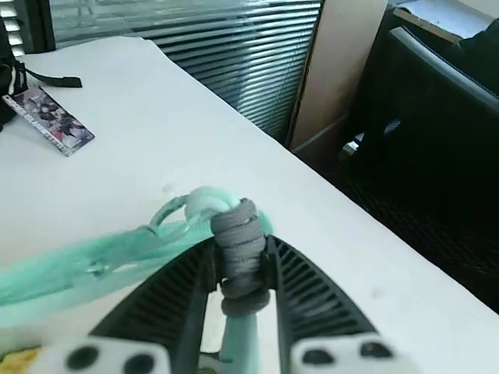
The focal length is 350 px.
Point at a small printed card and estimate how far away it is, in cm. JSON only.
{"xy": [33, 104], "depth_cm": 46.3}
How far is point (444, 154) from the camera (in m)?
0.659
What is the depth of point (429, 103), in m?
0.624
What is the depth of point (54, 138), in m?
0.447
